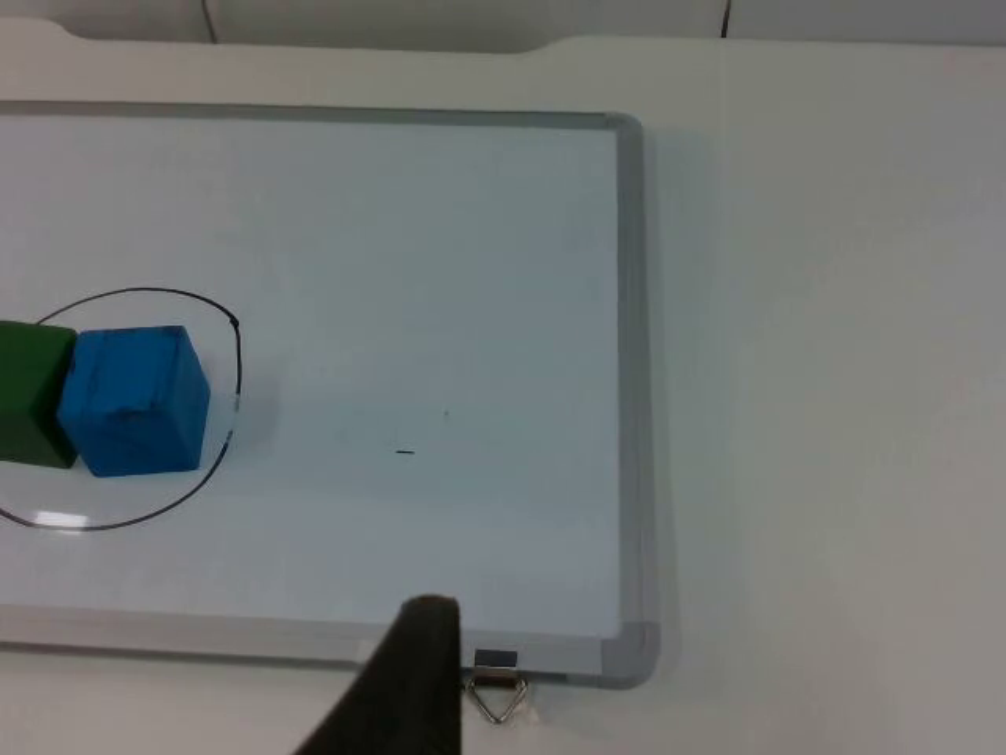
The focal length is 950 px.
1. If we cropped this photo down to only its left half, would the blue cube seen at x=134, y=405 still be in it?
Yes.
2. Which thirds line could the green cube seen at x=36, y=353 reach without crossing the centre of the frame: left or right?
Left.
3. Which side edge of the image is the green cube seen at x=36, y=353 not close to, right or left?
Right.
